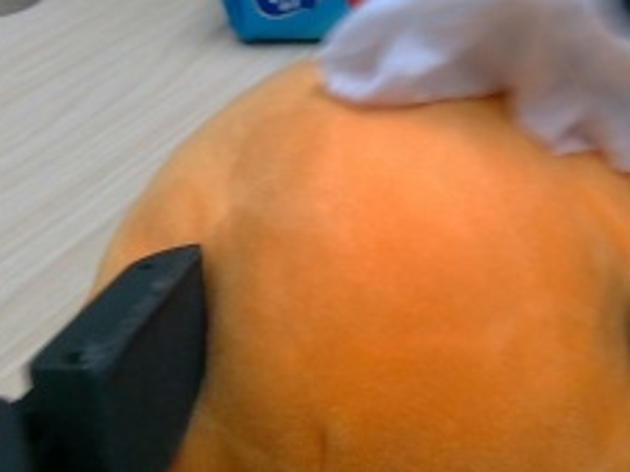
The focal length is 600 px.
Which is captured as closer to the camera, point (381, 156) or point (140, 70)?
point (381, 156)

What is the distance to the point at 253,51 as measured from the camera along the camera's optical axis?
0.333m

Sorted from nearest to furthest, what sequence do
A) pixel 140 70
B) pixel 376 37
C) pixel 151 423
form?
1. pixel 151 423
2. pixel 376 37
3. pixel 140 70

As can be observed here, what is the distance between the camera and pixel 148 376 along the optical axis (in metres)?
0.070

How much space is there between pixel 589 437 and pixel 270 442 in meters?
0.041

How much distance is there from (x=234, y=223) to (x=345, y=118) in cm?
2.3

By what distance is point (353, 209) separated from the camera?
8.1cm

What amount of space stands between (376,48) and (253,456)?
6.2 cm

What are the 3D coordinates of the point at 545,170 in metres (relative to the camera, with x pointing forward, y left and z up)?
(0.098, -0.039, 0.011)

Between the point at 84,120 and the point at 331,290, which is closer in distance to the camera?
the point at 331,290

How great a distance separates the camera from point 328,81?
96mm

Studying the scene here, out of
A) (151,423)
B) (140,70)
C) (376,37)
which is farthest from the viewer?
(140,70)

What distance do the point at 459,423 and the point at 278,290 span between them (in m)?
0.029

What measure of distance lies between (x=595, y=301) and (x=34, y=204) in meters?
0.230

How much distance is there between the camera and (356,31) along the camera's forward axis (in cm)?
9.4

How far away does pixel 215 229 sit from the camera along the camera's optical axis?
9.1cm

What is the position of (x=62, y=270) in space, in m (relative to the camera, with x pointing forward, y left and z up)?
(0.224, 0.089, -0.012)

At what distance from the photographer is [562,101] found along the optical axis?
10.5 centimetres

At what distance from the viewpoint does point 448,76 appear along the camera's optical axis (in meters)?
0.105

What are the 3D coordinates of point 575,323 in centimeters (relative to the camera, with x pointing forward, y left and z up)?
(8.0, -3.6, -1.2)

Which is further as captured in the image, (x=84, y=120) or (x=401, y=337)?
(x=84, y=120)

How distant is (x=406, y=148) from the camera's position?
0.091 meters

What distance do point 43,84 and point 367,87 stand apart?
28.2 cm
